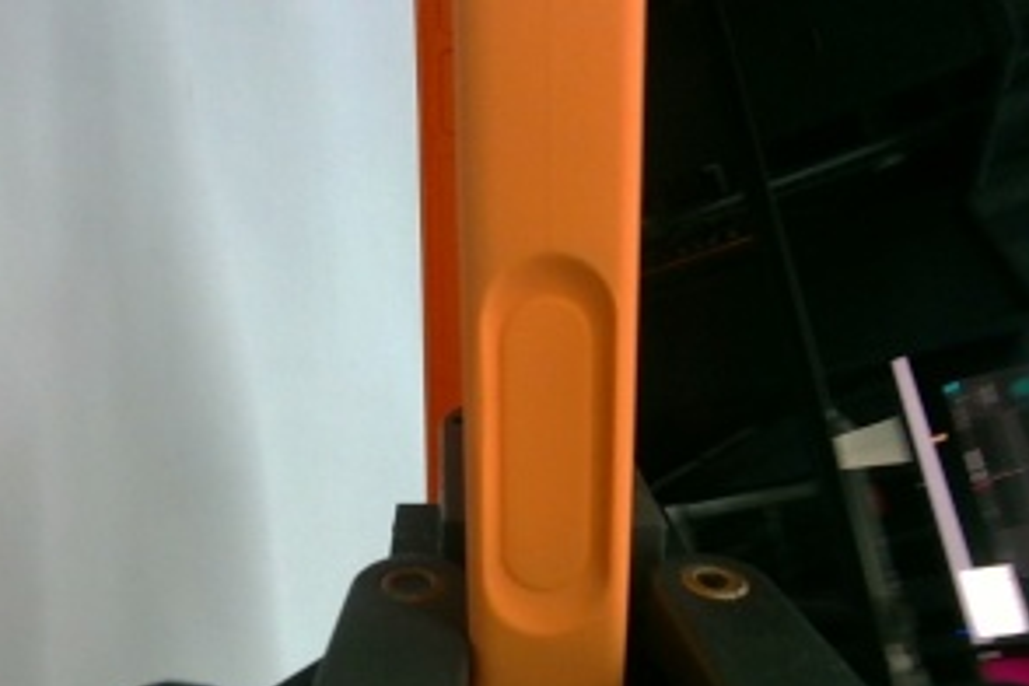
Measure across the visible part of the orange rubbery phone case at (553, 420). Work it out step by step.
Physical size ≈ 1.3 cm
Edge pixels: (467, 420), (631, 420)
Size in the image = 631 - 467 = 164 px
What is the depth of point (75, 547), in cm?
14.7
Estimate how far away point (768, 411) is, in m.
1.736
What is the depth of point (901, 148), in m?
1.782
